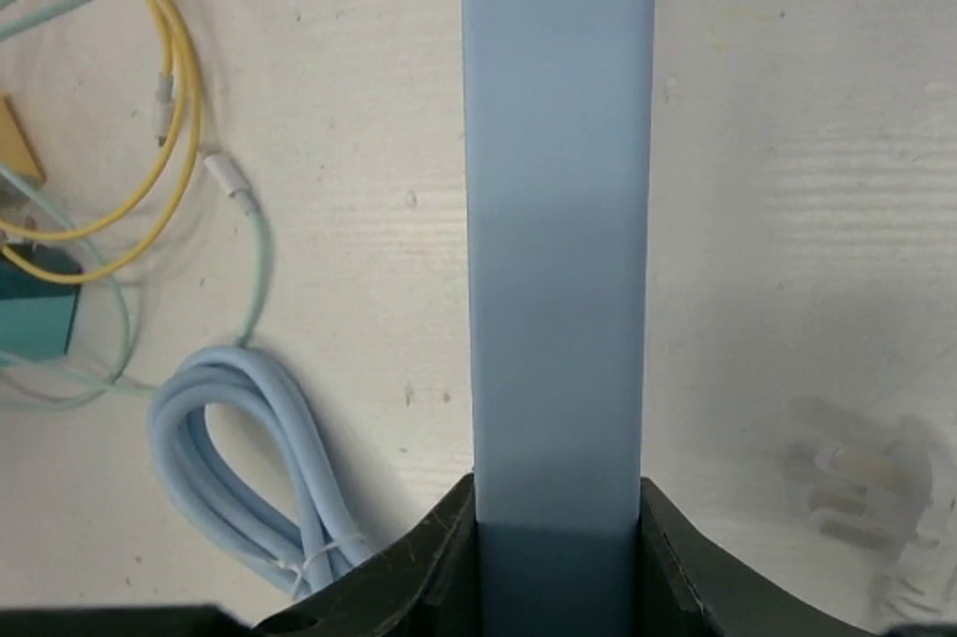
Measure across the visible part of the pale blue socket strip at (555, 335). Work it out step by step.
Real span ≈ 2.5 cm
Opposite edges: (471, 335), (643, 335)
Apparent span = 643 − 471 = 172 px
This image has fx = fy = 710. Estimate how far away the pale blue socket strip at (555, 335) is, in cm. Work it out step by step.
Distance from the camera = focal length × real span ÷ apparent span = 710 × 2.5 ÷ 172 = 10.3 cm
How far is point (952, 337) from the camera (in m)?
0.177
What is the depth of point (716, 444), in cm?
20.5
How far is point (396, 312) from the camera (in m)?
0.239
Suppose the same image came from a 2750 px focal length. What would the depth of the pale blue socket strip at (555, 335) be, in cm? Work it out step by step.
Distance from the camera = focal length × real span ÷ apparent span = 2750 × 2.5 ÷ 172 = 40.0 cm
